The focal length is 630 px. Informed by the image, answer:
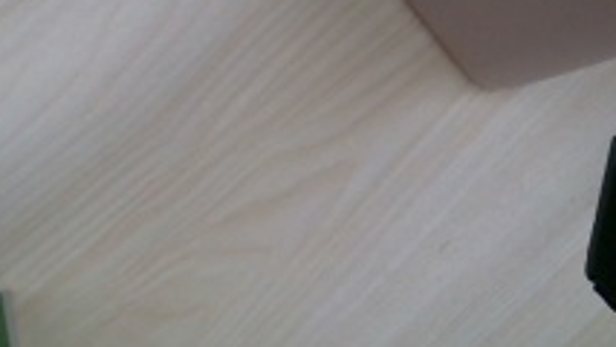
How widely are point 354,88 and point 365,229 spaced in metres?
0.07

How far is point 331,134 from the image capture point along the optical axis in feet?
1.00

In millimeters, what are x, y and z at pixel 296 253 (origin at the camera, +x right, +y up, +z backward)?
(-6, -37, -300)

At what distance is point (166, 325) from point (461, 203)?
5.95 inches

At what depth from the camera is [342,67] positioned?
1.013 feet

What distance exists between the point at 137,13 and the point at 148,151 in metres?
0.07

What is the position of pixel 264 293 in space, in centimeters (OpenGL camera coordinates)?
(-2.1, -5.5, -29.7)

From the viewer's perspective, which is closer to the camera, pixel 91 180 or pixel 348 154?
pixel 91 180

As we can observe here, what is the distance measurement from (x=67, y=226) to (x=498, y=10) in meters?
0.21

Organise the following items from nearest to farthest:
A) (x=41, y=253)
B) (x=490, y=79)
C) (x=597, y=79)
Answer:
(x=41, y=253), (x=490, y=79), (x=597, y=79)

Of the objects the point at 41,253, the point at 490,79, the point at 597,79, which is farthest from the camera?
the point at 597,79

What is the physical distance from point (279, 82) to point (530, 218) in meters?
0.14

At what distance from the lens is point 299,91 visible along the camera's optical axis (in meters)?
0.30

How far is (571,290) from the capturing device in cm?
32.3

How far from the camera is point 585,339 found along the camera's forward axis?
32.4 cm

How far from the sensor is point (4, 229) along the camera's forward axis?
0.28 meters

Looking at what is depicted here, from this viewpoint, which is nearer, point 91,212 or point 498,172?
point 91,212

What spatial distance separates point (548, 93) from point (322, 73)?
113 millimetres

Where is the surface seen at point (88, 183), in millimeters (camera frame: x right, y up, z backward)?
(-103, -5, -284)

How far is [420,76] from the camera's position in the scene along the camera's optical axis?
31.5cm

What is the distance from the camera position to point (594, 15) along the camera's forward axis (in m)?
0.22

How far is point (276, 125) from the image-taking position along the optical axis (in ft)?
0.99
